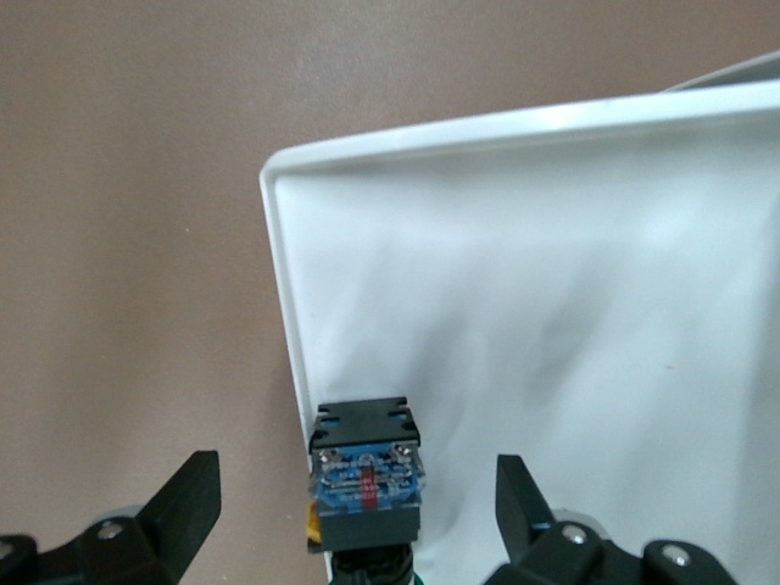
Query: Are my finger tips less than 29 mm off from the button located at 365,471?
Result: yes
